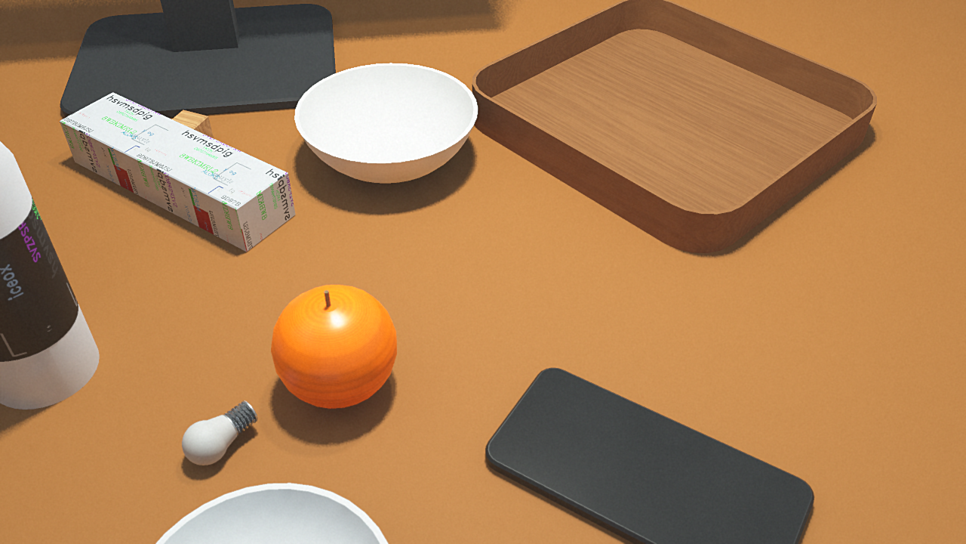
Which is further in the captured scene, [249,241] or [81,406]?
[249,241]

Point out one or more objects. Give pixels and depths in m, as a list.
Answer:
- tray (673, 119): 0.698 m
- monitor (204, 57): 0.748 m

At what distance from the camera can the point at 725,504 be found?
434mm

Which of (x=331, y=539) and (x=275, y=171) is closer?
(x=331, y=539)

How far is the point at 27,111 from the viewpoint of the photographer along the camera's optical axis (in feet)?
2.31

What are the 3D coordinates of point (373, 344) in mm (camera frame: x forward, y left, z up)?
(454, 57, -38)

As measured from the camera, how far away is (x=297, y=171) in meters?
0.65

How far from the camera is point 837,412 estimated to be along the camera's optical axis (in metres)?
0.49

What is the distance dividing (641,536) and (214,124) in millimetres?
466

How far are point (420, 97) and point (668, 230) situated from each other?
0.746ft

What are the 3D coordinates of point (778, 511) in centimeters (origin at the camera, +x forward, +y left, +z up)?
(43.1, -14.7, -11.9)

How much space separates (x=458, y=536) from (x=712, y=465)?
0.14 meters

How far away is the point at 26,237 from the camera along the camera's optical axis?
427 mm

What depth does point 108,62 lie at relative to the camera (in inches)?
29.18

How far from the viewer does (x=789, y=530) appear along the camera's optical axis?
0.42m

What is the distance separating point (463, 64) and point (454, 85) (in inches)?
4.28

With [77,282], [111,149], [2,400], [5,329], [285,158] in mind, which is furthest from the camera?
[285,158]

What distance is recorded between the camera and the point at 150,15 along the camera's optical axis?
2.637 feet
